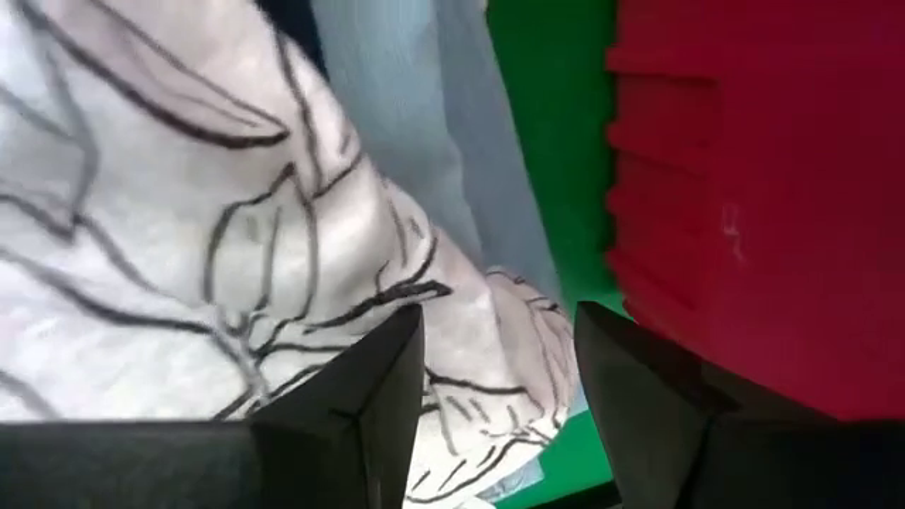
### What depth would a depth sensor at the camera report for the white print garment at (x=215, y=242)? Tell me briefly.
That's 8.0 cm.

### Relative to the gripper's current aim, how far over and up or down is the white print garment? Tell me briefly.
You'd go 5.2 cm left and 3.0 cm up.

